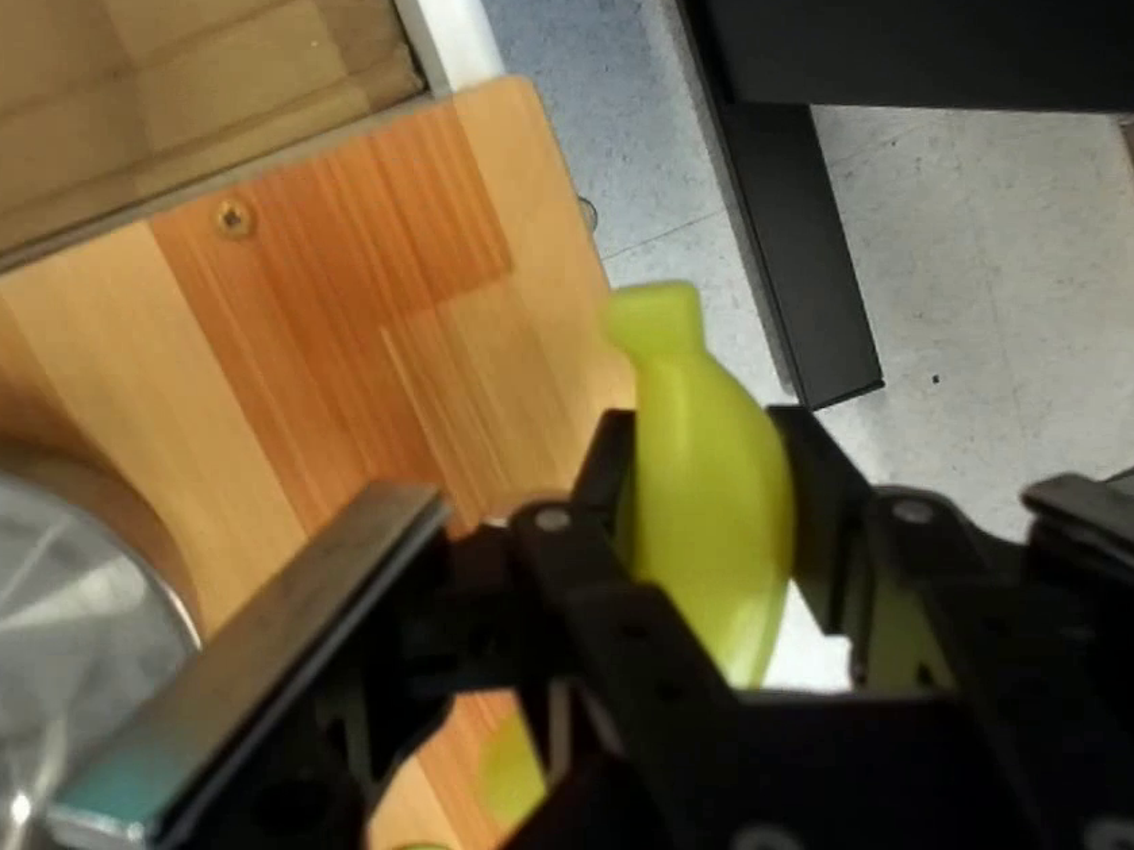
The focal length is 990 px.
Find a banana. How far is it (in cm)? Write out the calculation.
Pixel: (712, 484)
Edges: (625, 488), (793, 481)
Size in pixels = sqrt((793 - 625)**2 + (488 - 481)**2) = 168 px
Actual size ~ 2.5 cm
Depth = focal length * actual size / size in pixels = 990 * 2.5 / 168 = 14.7 cm
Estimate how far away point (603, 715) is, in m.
0.090
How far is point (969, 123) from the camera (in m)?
0.831
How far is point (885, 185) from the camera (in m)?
0.830
